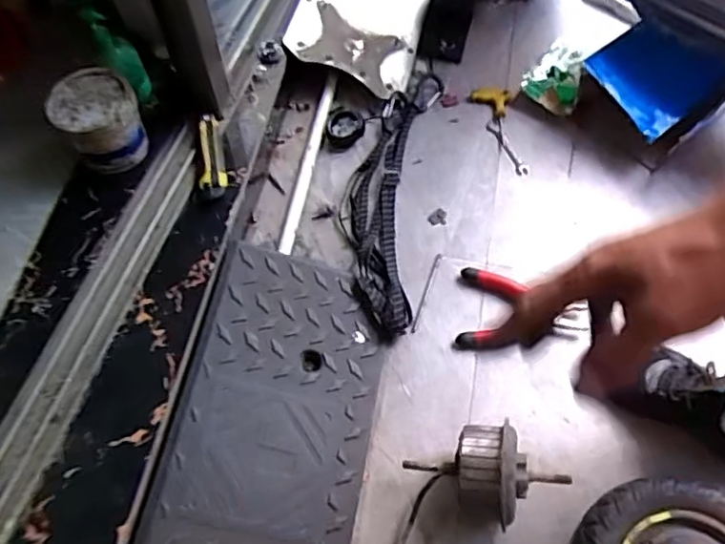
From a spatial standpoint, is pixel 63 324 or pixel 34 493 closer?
pixel 34 493

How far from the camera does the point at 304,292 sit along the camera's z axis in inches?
35.79

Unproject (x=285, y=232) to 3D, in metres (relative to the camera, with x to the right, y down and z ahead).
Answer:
(-0.125, -0.064, 1.021)

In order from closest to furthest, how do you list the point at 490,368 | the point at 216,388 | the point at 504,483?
the point at 504,483 → the point at 216,388 → the point at 490,368

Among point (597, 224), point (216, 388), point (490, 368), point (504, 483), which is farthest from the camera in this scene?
point (597, 224)

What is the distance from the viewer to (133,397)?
2.642 feet

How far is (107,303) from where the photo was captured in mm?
855

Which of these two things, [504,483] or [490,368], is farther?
[490,368]

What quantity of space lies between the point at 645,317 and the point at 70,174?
0.885m

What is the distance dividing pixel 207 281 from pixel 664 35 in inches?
32.09

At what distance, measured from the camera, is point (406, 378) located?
2.961ft

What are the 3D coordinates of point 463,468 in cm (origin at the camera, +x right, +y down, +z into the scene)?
(11.9, 23.2, 74.5)

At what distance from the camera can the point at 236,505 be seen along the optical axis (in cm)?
77.2

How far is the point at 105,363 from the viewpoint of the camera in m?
0.825

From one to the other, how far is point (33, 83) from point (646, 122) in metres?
1.031

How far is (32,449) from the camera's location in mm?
776

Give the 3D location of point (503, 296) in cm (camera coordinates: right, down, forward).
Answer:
(21.2, 3.7, 94.5)

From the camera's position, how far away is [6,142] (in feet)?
3.139

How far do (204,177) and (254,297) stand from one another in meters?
0.209

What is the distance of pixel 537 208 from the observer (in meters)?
1.045

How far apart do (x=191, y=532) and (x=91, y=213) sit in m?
0.481

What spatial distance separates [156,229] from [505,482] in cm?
58.3
